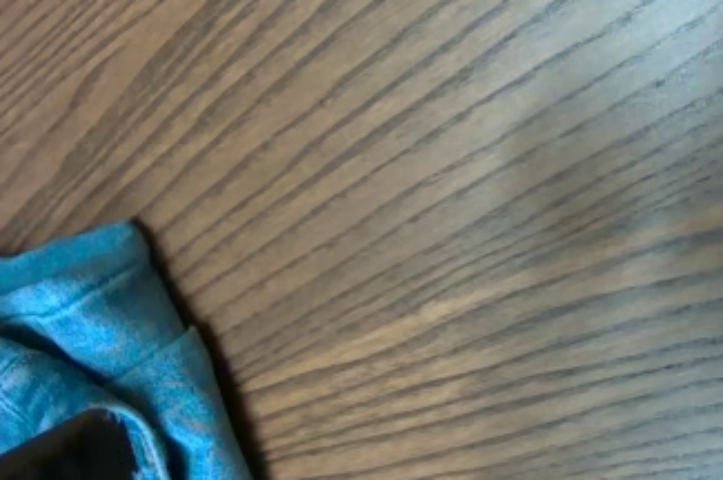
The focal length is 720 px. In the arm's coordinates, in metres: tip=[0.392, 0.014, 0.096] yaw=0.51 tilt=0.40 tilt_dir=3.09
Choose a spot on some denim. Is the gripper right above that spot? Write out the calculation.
Denim: pixel (12, 343)
Going straight down, the gripper lands at: (603, 238)
Error right in the picture ≈ -0.195 m
Error up in the picture ≈ -0.051 m
Picture right, in the arm's axes = (cos(yaw), sin(yaw)) = (cos(0.51), sin(0.51)) = (0.873, 0.488)
Picture up, in the arm's axes = (-sin(yaw), cos(yaw)) = (-0.488, 0.873)
Move = error right × picture right + error up × picture up = -0.195 × (0.873, 0.488) + (-0.051) × (-0.488, 0.873) = (-0.145, -0.140) m
Target = tip + move = (0.392, 0.014) + (-0.145, -0.140) = (0.247, -0.126) m
Distance to move = √((-0.145)² + (-0.140)²) = 0.202 m
Lined up (within 0.02 m)? 0.202 ≥ 0.02, so no
